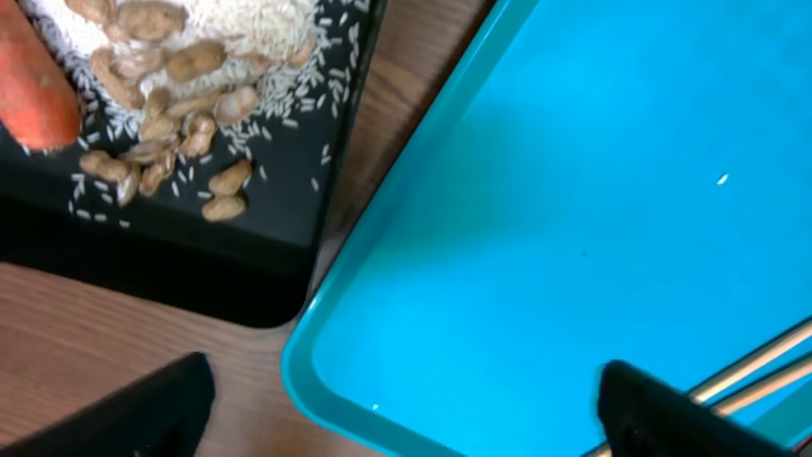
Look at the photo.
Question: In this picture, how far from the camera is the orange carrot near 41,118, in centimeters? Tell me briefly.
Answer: The depth is 17.4 cm.

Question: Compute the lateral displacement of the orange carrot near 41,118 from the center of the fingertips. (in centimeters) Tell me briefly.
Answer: Roughly 15.5 cm left.

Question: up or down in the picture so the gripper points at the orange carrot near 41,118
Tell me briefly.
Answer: In the picture, up.

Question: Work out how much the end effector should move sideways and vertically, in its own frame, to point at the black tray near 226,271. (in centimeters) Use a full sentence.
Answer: It's 9.9 cm left and 4.8 cm down in the gripper's frame.

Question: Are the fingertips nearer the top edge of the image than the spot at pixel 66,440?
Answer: Yes.

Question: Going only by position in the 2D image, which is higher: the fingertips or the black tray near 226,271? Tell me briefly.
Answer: The black tray near 226,271 is higher in the 2D image.

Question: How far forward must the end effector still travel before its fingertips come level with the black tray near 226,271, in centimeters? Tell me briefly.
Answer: Estimated 12.3 cm.

